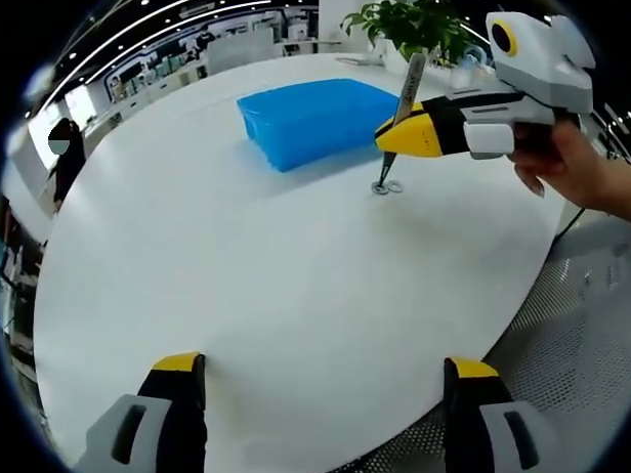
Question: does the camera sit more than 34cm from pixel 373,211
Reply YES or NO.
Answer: NO

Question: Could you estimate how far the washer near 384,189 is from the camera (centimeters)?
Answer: 18.8cm

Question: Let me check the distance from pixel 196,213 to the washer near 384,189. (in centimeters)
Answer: 17.7cm

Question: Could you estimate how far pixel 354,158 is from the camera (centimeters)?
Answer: 21.6cm

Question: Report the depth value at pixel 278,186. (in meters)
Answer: 0.194m

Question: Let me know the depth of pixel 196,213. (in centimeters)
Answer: 18.3cm

